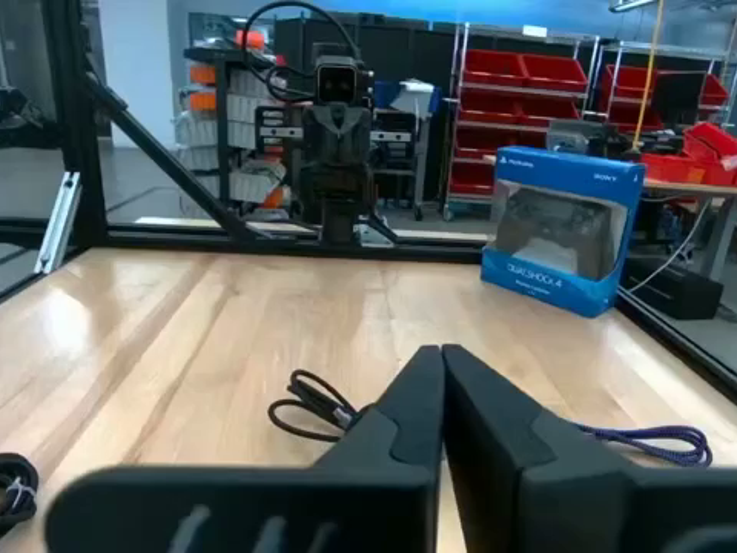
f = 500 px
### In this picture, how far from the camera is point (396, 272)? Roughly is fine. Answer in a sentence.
It's roughly 2 ft from the lens.

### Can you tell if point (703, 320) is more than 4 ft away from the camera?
yes

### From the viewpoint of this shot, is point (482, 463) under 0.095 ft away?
no

